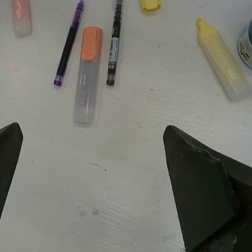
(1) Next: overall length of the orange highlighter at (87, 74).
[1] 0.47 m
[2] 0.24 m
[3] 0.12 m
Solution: 3
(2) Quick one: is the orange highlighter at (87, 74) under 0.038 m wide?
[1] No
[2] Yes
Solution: 2
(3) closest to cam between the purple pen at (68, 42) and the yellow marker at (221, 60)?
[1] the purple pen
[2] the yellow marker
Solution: 2
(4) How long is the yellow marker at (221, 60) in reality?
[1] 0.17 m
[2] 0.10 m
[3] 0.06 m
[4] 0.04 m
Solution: 2
